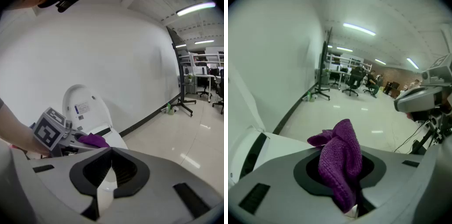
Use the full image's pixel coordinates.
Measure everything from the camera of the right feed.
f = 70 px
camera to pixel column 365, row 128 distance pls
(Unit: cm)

Approx. 118.5 cm

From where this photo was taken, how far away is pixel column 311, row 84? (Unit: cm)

Approx. 200.6 cm

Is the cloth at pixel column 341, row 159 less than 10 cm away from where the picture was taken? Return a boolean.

True

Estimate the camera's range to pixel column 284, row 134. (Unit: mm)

Approx. 754 mm

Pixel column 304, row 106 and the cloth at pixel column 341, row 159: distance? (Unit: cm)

Approx. 152.7 cm

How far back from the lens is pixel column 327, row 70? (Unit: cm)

Approx. 226.1 cm

